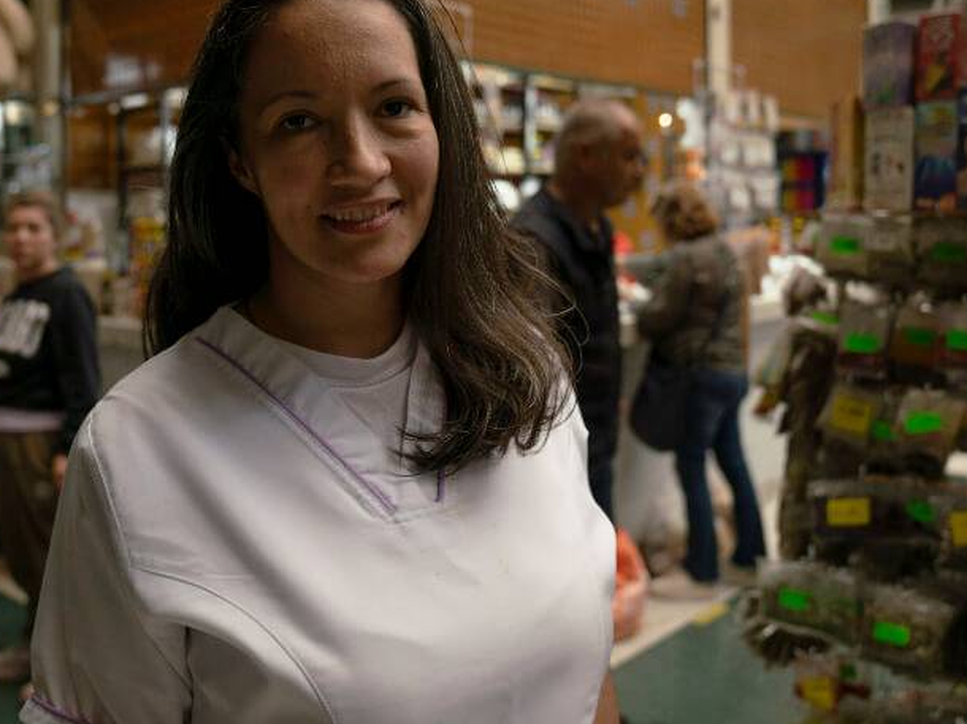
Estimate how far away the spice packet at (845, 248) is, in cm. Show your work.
Endpoints: (843, 212), (843, 275)
Real span ≈ 16.8 cm
Apparent span = 275 − 212 = 63 px
Focal length ≈ 1010 px
Distance = focal length × real span ÷ apparent span = 1010 × 16.8 ÷ 63 = 269.3 cm
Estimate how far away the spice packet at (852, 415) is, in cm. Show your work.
Endpoints: (858, 387), (840, 441)
Real span ≈ 14.6 cm
Apparent span = √((858 − 840)² + (441 − 387)²) = 57 px
Distance = focal length × real span ÷ apparent span = 1010 × 14.6 ÷ 57 = 258.7 cm
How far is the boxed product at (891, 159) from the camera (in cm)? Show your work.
Endpoints: (887, 108), (887, 211)
Real span ≈ 26.5 cm
Apparent span = 211 − 108 = 103 px
Distance = focal length × real span ÷ apparent span = 1010 × 26.5 ÷ 103 = 259.9 cm
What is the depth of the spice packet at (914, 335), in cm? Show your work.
Endpoints: (914, 304), (914, 366)
Real span ≈ 15.6 cm
Apparent span = 366 − 304 = 62 px
Distance = focal length × real span ÷ apparent span = 1010 × 15.6 ÷ 62 = 254.1 cm
